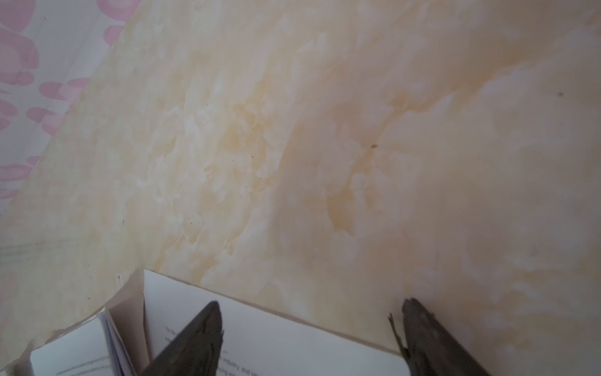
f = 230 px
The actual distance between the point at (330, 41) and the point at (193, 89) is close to 4.3 inches.
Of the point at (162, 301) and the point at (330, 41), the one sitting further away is the point at (162, 301).
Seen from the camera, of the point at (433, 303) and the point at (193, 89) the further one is the point at (193, 89).
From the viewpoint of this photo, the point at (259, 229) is 5.5 inches away.
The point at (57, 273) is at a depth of 11.7 inches.
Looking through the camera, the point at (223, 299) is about 6.0 inches away.
